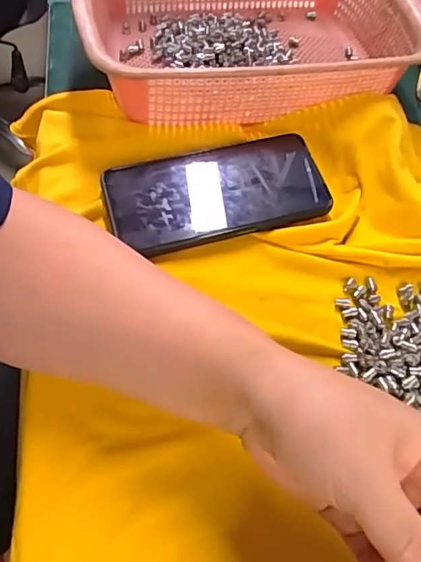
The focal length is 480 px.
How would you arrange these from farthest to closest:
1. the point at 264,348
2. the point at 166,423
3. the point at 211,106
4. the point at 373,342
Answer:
the point at 211,106, the point at 373,342, the point at 166,423, the point at 264,348

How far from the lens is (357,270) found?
34.6 centimetres

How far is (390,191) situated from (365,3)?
23.7 centimetres

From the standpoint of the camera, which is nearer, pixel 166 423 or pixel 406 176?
pixel 166 423

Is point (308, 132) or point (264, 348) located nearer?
point (264, 348)

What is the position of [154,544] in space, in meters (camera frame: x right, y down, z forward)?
(-0.028, 0.131, 0.250)

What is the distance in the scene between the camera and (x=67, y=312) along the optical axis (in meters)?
0.242

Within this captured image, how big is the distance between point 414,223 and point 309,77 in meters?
0.138

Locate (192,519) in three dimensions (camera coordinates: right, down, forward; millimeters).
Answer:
(-9, 122, 256)

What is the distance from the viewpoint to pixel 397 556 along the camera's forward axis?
0.583 feet

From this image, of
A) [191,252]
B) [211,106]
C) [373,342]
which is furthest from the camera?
[211,106]

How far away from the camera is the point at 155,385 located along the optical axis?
24.3 cm

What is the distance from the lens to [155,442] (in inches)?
10.79

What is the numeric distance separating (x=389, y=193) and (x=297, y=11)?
28.2 centimetres

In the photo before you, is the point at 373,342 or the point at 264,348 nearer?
the point at 264,348

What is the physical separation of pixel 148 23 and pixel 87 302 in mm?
361

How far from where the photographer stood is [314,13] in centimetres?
50.7

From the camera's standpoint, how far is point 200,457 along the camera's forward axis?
271 millimetres

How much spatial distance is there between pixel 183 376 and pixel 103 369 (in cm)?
4.5

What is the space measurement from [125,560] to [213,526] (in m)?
0.045

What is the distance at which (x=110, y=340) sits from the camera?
0.792 feet

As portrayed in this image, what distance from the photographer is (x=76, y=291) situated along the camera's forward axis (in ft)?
0.785

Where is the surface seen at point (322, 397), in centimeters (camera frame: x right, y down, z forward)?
(4.8, 4.9, 20.7)
